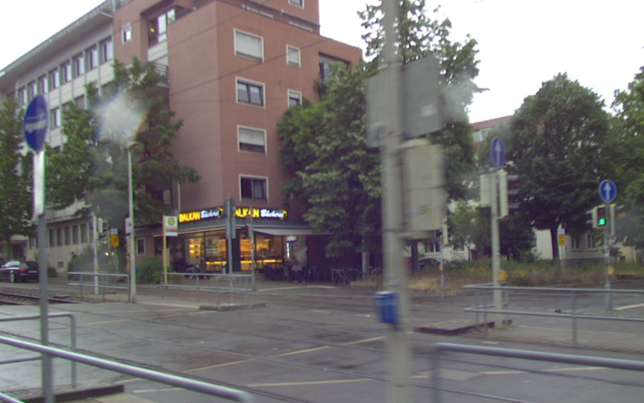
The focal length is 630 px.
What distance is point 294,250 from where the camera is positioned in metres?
40.6

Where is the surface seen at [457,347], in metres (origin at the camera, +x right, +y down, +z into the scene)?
(2.18, 2.27, 9.89)

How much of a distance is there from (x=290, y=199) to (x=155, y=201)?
806 centimetres

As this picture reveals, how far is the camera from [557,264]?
33594 millimetres

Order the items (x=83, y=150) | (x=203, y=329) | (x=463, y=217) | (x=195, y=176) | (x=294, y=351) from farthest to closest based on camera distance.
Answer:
(x=463, y=217) > (x=83, y=150) > (x=195, y=176) > (x=203, y=329) > (x=294, y=351)

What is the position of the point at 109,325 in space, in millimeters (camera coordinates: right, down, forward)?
(-4883, 2788, 14623)

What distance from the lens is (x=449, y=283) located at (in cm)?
2718

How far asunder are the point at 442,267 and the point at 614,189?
1350 centimetres

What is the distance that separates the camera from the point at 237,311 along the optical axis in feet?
57.4

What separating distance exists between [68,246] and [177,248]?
15.9m

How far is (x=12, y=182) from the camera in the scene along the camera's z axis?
49.6 m

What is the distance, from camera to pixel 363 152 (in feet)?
88.5

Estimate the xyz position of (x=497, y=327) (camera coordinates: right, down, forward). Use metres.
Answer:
(3.48, 2.42, 12.14)

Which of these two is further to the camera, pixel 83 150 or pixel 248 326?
pixel 83 150

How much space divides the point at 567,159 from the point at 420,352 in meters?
31.4

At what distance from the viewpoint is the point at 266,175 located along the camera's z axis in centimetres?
3858

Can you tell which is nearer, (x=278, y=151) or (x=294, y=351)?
(x=294, y=351)

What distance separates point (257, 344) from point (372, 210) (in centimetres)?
1733

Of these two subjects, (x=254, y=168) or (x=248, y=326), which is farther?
(x=254, y=168)

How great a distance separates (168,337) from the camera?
40.5ft

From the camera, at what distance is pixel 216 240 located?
39.0 m

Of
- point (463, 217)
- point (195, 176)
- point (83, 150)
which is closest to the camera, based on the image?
point (195, 176)

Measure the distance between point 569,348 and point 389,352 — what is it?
2.88 metres
